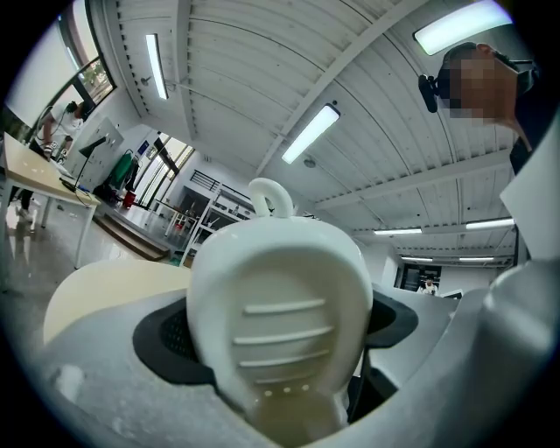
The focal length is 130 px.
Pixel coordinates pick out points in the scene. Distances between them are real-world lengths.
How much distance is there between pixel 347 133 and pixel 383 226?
2969 millimetres

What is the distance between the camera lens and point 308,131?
1.339m

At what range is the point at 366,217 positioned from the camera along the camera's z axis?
3188mm

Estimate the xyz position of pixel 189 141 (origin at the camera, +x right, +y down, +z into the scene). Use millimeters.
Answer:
(-2185, -1877, 2490)

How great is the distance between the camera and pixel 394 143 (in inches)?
49.22

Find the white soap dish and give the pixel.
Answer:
(281,306)

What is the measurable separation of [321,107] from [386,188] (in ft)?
5.404

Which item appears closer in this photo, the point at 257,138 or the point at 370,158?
the point at 370,158

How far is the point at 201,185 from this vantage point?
523.8cm

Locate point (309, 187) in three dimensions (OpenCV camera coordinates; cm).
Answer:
(68.3, -77.8, 308.9)

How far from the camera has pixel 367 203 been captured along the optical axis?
263.8 cm

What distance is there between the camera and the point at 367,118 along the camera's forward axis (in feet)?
3.769

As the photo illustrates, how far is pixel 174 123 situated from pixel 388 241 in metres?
6.989

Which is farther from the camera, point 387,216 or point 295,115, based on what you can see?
point 387,216

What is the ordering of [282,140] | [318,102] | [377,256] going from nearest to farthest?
[318,102], [282,140], [377,256]

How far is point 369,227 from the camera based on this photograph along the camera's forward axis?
3.589 metres

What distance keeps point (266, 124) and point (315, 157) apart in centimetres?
98.7

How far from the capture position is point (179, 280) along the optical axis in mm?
560
